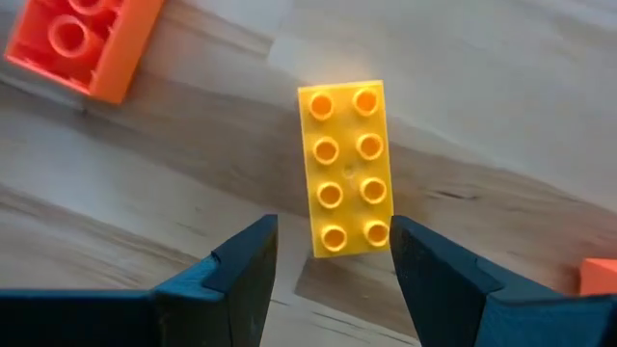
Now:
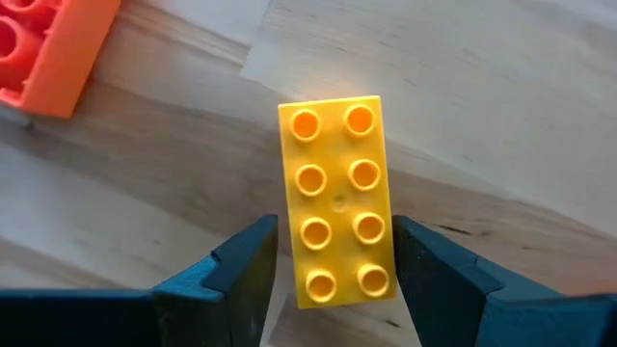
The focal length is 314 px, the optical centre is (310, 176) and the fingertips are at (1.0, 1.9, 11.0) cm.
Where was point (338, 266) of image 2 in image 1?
[348, 222]
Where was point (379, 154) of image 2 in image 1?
[382, 130]
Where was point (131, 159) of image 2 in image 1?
[172, 138]
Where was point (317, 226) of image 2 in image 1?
[331, 189]
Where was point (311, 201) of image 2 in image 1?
[326, 169]
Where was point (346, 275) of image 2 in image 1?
[355, 229]
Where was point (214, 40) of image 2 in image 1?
[241, 34]
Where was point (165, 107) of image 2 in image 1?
[201, 92]
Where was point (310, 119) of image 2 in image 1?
[325, 101]
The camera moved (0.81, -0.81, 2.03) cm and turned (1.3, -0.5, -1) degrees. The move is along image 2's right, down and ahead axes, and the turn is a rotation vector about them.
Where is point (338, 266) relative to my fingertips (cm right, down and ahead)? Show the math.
In image 1: (348, 222)
Lens distortion: small
With the camera's turn undone = (348, 222) rotated by (-1.3, 0.5, 1) degrees = (350, 230)
Disparity in y = 230 - 266 = -36 px
Pixels from centre = 230 - 176 = 54 px
Depth = (focal length · move down - pixels from centre · move ahead) / disparity = (314 · (-0.81) - 54 · 2.03) / (-36) = (-254.34 - 109.62) / (-36) = -363.96 / (-36) = 10.1 cm
Right of the camera = (x - centre x) · depth / focal length = (338 - 310) · 10.1 / 314 = 0.9 cm
Down from the camera = (y - centre y) · depth / focal length = (266 - 176) · 10.1 / 314 = 2.9 cm
Offset = (right, down, depth) - fingertips = (0.9, 2.9, 10.1) - (1.0, 1.9, 11.0) = (-0.1, 1.0, -0.9) cm
Between the fingers? yes
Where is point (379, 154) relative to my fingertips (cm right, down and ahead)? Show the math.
In image 1: (382, 130)
Lens distortion: small, but the shift is too small to rely on once the turn is undone
Depth by eye ≈ 9.5 cm
Right of the camera = (x - centre x) · depth / focal length = (379 - 310) · 9.5 / 314 = 2.1 cm
Down from the camera = (y - centre y) · depth / focal length = (154 - 176) · 9.5 / 314 = -0.7 cm
Offset = (right, down, depth) - fingertips = (2.1, -0.7, 9.5) - (1.0, 1.9, 11.0) = (1.1, -2.6, -1.5) cm
Between the fingers? no
